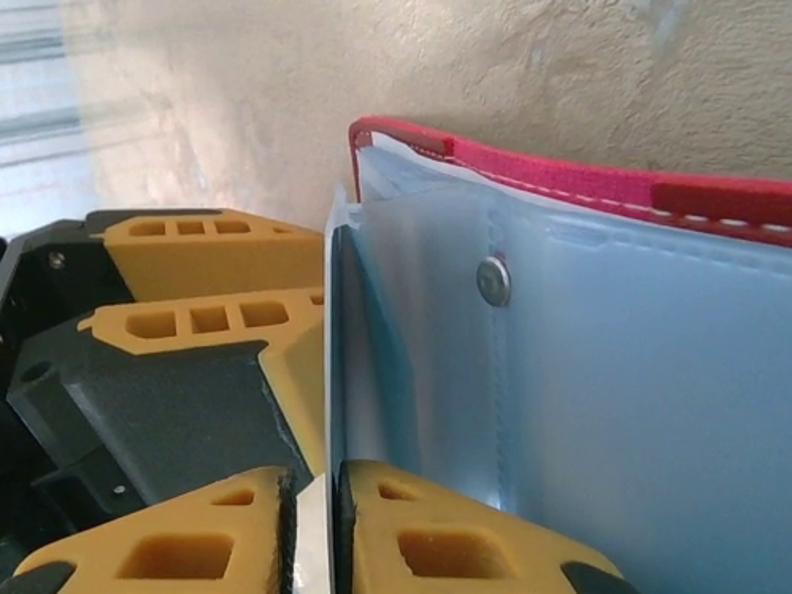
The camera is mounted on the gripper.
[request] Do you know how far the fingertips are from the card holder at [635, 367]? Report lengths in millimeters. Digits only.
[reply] 48
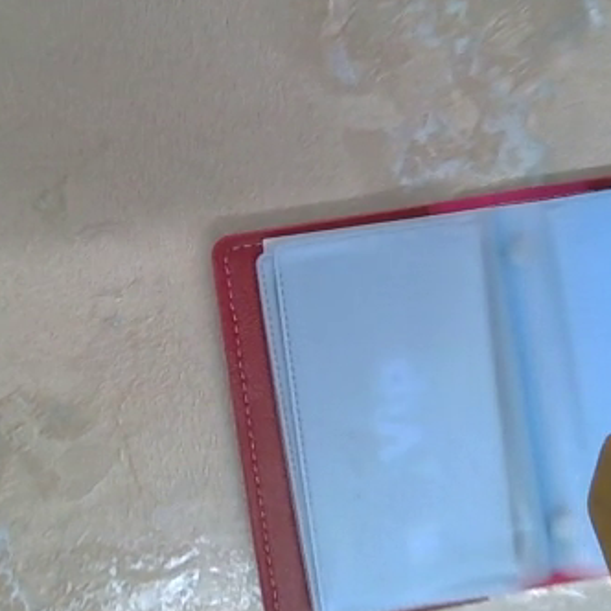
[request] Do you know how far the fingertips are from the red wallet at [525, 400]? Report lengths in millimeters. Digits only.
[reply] 123
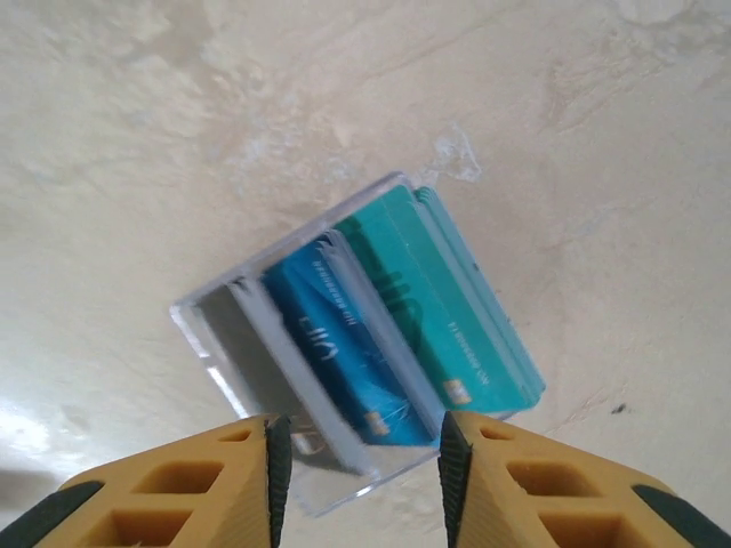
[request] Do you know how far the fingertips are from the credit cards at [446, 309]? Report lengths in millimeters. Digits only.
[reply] 78
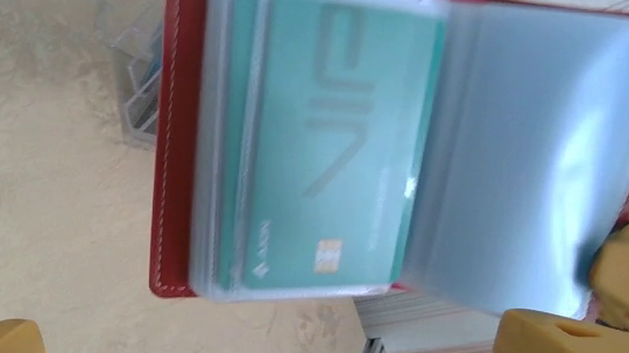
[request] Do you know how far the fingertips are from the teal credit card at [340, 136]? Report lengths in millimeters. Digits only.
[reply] 63
